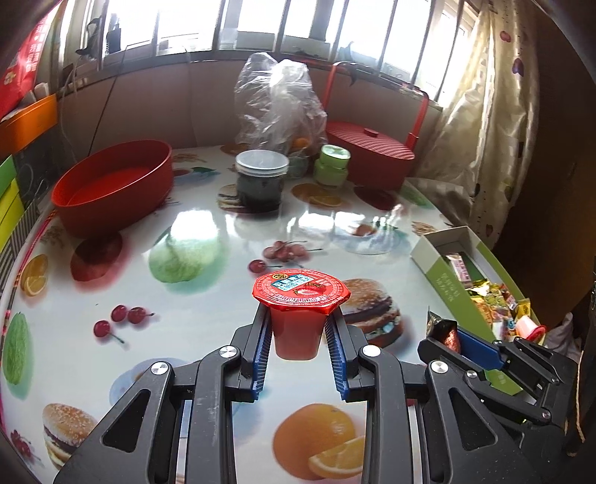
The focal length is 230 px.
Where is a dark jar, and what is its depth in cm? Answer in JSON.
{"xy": [261, 179], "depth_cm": 27.8}
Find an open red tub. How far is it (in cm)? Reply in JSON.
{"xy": [111, 186], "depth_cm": 29.3}
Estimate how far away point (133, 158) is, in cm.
31.9
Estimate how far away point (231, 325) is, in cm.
18.2
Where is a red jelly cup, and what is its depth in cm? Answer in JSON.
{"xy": [300, 309], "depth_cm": 9.7}
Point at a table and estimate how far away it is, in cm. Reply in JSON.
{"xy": [208, 231], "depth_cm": 25.6}
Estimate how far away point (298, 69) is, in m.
0.298
